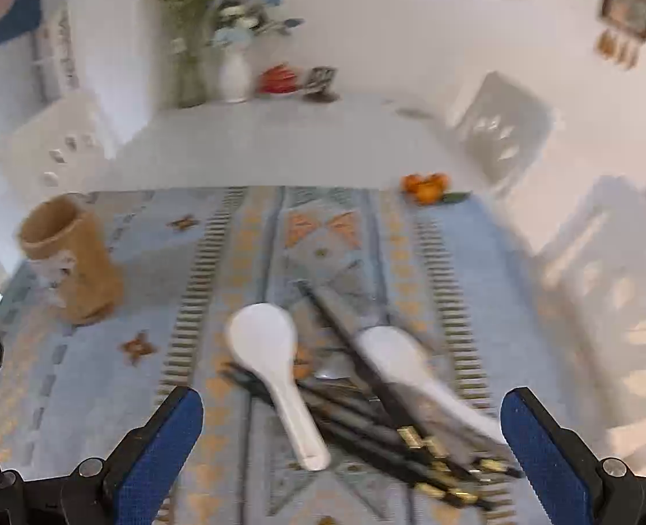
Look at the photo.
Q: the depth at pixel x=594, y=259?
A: It's about 39 cm away.
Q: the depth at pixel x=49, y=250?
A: It's about 27 cm away.
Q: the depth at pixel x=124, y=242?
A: It's about 46 cm away.
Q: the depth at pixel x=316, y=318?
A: It's about 37 cm away.
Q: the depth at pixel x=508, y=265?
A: It's about 43 cm away.
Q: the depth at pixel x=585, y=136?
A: It's about 94 cm away.
